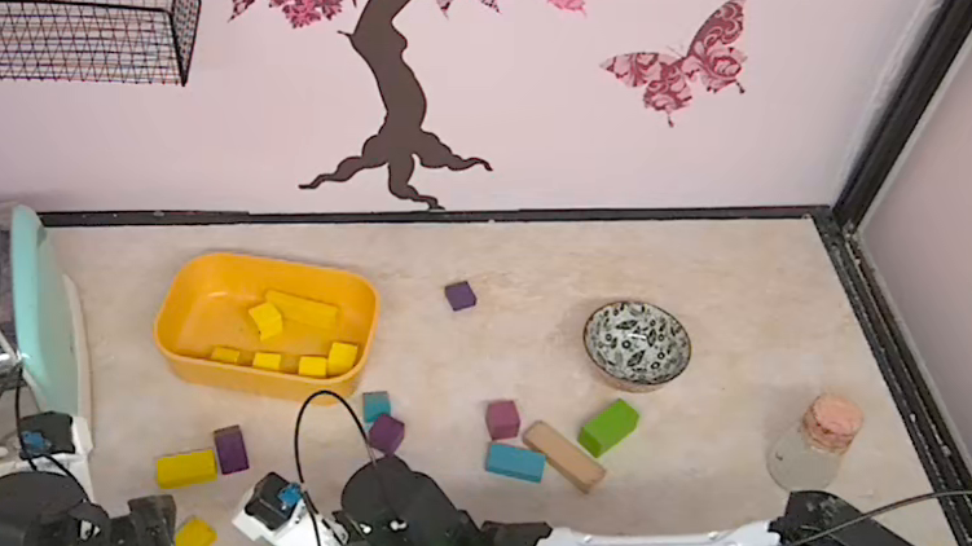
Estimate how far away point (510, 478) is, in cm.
99.6
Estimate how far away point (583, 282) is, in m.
1.173
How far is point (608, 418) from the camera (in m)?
1.028
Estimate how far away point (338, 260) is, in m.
1.204
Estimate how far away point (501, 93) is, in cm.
116.2
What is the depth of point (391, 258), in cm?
121.7
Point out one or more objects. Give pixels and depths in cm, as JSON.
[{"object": "yellow flat centre block", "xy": [302, 316], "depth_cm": 111.6}, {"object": "green block", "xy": [615, 426], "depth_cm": 102.6}, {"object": "patterned ceramic bowl", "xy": [630, 343], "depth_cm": 108.9}]
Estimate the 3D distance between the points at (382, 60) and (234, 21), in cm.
17.9
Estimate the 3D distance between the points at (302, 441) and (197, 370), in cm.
13.9
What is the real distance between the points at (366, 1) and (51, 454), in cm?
64.6
